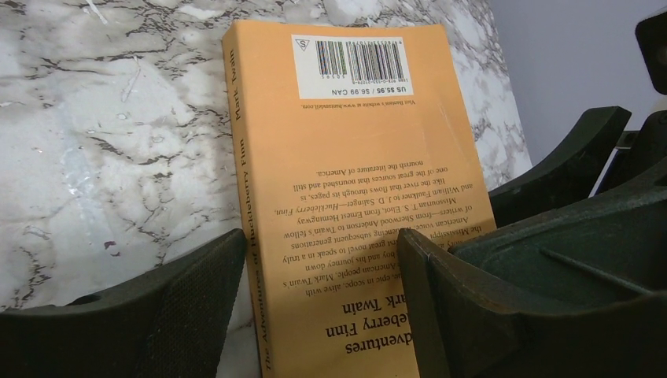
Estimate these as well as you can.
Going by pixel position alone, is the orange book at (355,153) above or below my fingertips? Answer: above
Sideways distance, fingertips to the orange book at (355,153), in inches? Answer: right 0.6 in
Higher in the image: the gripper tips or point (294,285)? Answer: the gripper tips
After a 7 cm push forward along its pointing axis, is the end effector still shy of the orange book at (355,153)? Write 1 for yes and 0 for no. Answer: 0
